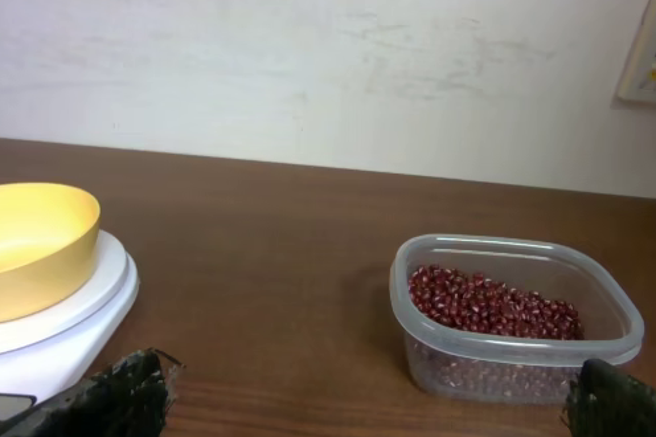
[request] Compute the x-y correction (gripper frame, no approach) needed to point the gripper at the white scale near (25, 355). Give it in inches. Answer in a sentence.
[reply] The in-plane displacement from the gripper axis to the white scale near (25, 355) amounts to 8.6 inches to the left and 4.5 inches down.
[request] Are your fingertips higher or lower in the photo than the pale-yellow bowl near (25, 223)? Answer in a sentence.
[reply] The fingertips are lower in the photo.
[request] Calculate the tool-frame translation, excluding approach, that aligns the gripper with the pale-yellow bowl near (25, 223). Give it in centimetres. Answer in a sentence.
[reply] Aligning the claw with the pale-yellow bowl near (25, 223) in the gripper frame takes 27.1 centimetres to the left and 6.7 centimetres down.
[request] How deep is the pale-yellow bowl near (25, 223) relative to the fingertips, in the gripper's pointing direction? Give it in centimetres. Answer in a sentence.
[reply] Moving straight along its axis, the tool tip reaches the level of the pale-yellow bowl near (25, 223) after 22.5 centimetres.
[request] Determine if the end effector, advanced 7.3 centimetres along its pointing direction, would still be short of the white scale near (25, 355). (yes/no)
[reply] Yes.
